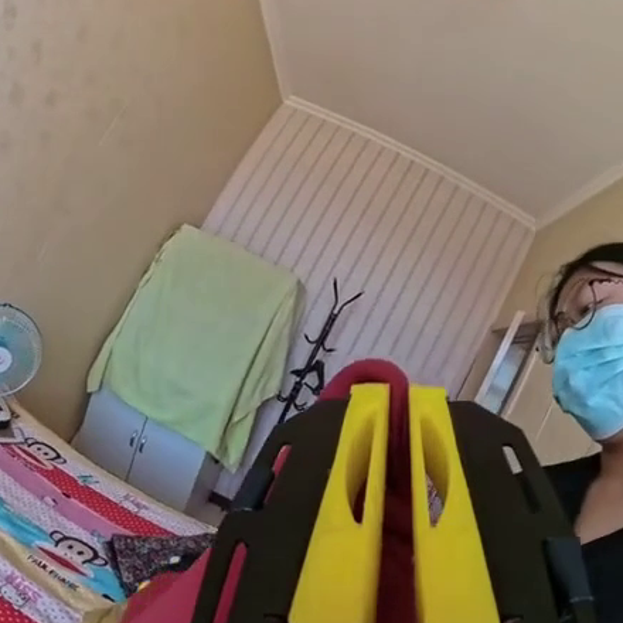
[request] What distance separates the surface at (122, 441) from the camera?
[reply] 2.09 m
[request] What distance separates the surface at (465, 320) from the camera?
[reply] 2.44 m
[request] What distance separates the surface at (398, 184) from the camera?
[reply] 2.67 m
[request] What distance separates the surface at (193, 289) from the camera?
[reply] 2.30 m
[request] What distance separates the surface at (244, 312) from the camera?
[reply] 2.27 m
